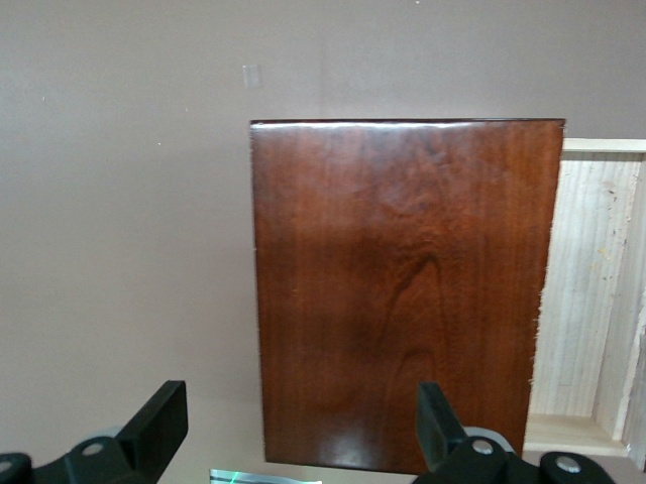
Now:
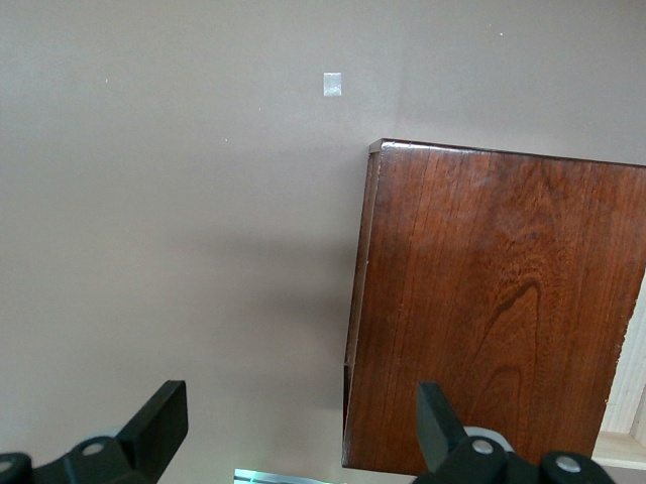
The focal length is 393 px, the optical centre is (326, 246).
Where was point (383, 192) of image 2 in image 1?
[258, 175]
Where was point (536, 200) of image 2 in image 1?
[418, 167]
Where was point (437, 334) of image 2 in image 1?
[337, 319]
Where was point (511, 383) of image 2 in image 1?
[424, 367]
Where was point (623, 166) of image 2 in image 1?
[507, 122]
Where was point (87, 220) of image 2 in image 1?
[43, 233]
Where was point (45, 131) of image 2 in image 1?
out of view
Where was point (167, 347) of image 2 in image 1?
[130, 351]
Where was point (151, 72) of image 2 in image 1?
[83, 85]
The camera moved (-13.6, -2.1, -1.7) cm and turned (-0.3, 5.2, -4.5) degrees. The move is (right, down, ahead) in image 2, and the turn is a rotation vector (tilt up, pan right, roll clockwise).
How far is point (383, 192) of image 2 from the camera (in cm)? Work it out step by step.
Same point in image 1: (258, 175)
Lens distortion: small
Corrected for the turn = (258, 175) rotated by (0.3, -5.2, 4.5) degrees = (227, 165)
Parallax in x = 227 - 383 = -156 px
Pixels from centre = 227 - 326 = -99 px
Depth = (focal length × move right - pixels from centre × move ahead) / parallax = (393 × (-13.6) - (-99) × (-1.7)) / (-156) = (-5344.8 - 168.3) / (-156) = -5513.1 / (-156) = 35.3 cm
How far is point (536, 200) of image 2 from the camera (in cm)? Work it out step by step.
Same point in image 1: (418, 167)
Lens distortion: small
Corrected for the turn = (418, 167) rotated by (0.3, -5.2, 4.5) degrees = (387, 172)
Parallax in x = 387 - 536 = -149 px
Pixels from centre = 387 - 326 = 61 px
Depth = (focal length × move right - pixels from centre × move ahead) / parallax = (393 × (-13.6) - 61 × (-1.7)) / (-149) = (-5344.8 - (-103.7)) / (-149) = -5241.1 / (-149) = 35.2 cm
